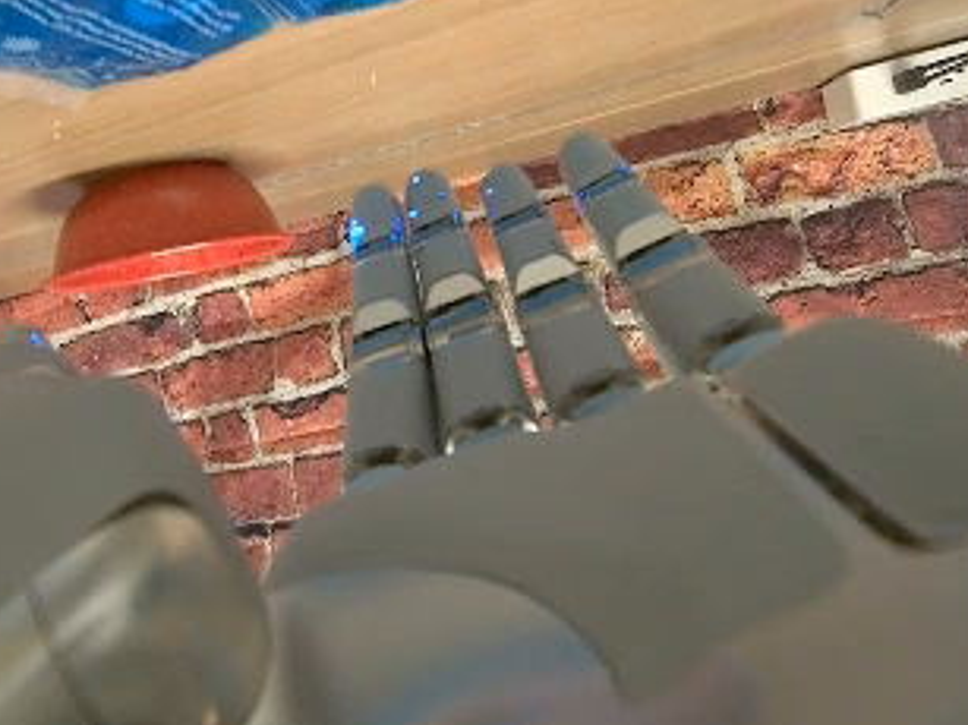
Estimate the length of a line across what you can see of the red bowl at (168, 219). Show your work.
Actual size ~ 12.2 cm
Edges: (60, 238), (265, 204)
Size in pixels = sqrt((265 - 60)**2 + (238 - 204)**2) = 208 px
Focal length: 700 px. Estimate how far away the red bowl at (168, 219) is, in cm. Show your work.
Depth = focal length * actual size / size in pixels = 700 * 12.2 / 208 = 41.1 cm
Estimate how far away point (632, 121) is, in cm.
67.2
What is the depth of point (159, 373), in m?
0.92
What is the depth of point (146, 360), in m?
0.93
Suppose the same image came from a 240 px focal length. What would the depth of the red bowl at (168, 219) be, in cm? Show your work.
Depth = focal length * actual size / size in pixels = 240 * 12.2 / 208 = 14.1 cm
